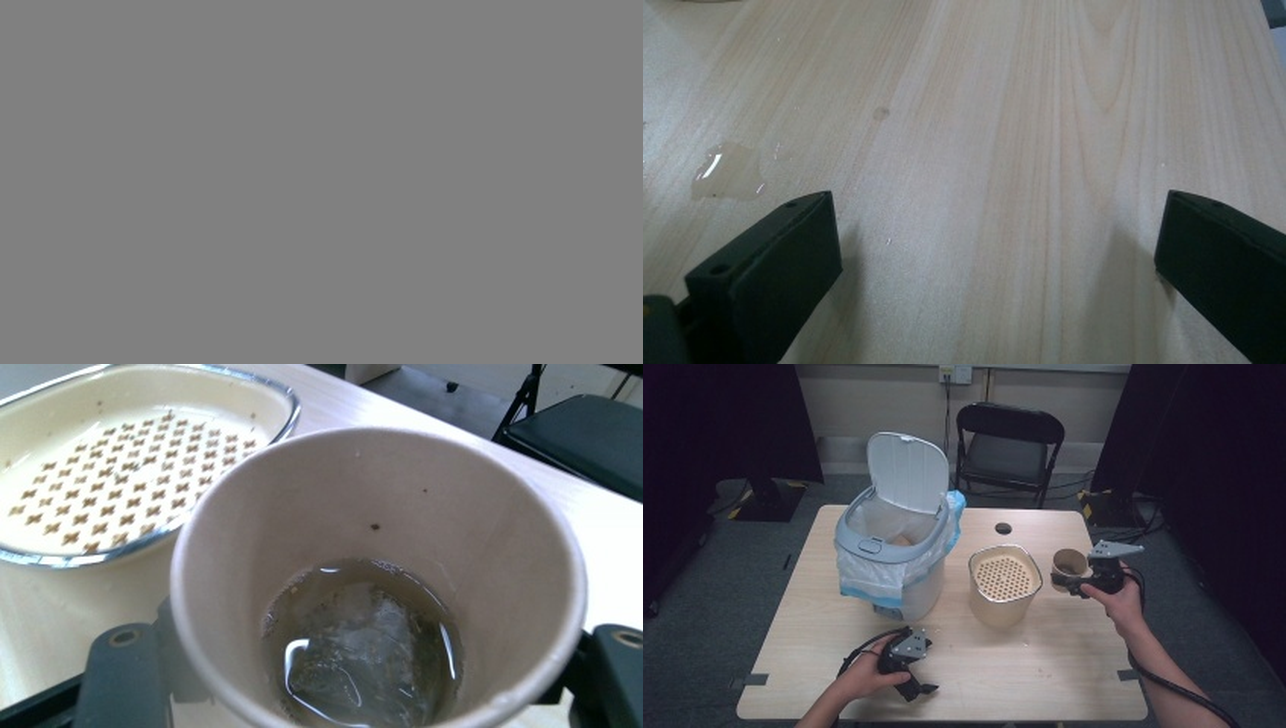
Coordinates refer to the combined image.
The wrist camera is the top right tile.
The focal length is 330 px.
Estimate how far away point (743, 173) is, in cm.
10.9
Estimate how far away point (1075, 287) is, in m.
0.09
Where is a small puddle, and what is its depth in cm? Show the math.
Location: (725, 171)
Opposite edges: (698, 170), (759, 170)
Size in the image = 759 - 698 = 61 px
True size: about 2.0 cm
Distance from the camera = focal length * true size / size in the image = 330 * 2.0 / 61 = 10.8 cm
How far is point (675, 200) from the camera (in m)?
0.10
